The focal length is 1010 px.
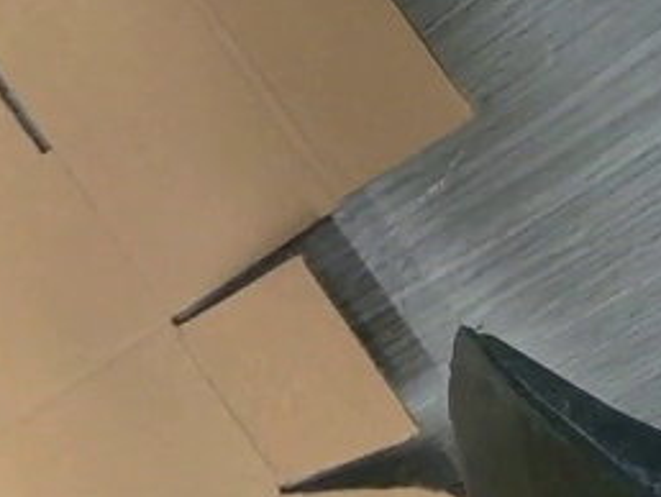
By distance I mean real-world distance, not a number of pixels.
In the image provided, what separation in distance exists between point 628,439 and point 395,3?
0.17 m

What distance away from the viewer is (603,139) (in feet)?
0.83

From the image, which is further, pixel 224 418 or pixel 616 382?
pixel 224 418

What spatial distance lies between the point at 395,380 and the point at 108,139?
0.10 metres

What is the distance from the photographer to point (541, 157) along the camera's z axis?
10.10 inches

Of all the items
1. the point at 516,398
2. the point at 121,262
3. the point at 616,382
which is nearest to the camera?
the point at 516,398

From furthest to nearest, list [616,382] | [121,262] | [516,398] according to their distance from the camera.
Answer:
[121,262], [616,382], [516,398]

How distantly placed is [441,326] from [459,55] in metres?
0.07

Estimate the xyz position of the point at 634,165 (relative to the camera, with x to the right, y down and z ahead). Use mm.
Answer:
(72, -20, 253)

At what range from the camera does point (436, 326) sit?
0.899 feet

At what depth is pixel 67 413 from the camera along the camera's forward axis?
0.31 metres

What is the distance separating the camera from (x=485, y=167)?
0.26 m

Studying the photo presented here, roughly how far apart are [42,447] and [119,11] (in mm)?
139

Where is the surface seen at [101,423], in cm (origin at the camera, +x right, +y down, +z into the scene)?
(-7.1, 5.4, 30.5)

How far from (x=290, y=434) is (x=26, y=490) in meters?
0.09

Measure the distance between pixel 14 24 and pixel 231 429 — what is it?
0.13 m

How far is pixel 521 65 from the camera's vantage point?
0.827 feet

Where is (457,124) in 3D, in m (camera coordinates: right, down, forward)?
(0.031, -0.031, 0.258)

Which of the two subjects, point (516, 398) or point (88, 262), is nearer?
point (516, 398)

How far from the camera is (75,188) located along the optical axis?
0.940 ft

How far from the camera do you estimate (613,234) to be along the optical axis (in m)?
0.26

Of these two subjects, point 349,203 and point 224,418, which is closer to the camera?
point 349,203

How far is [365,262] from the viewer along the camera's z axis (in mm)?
274
